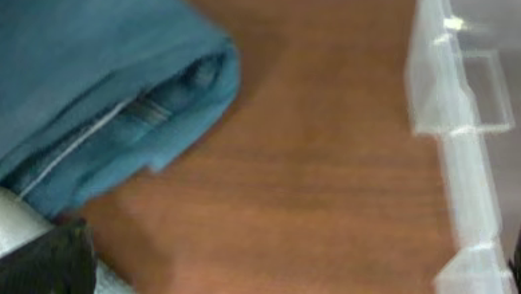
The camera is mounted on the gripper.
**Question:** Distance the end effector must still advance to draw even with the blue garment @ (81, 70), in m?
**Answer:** About 0.203 metres.

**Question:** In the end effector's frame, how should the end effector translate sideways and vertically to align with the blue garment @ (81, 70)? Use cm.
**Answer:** Move the gripper 15.8 centimetres to the left and 5.1 centimetres down.

